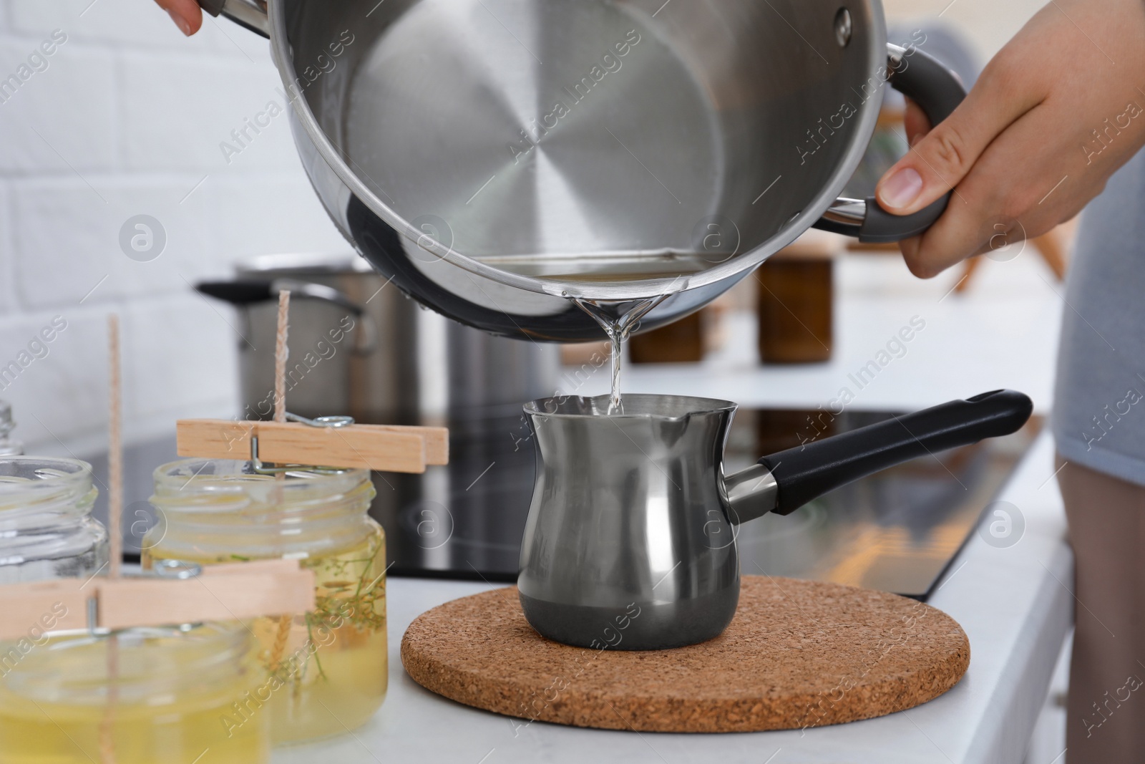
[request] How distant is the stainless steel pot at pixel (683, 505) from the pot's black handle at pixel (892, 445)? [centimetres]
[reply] about 9.5 cm
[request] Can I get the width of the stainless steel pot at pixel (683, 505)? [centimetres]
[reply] about 8.2 cm
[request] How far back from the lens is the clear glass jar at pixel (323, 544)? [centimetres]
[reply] about 56.7 cm
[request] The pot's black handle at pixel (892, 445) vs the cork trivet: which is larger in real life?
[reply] the cork trivet
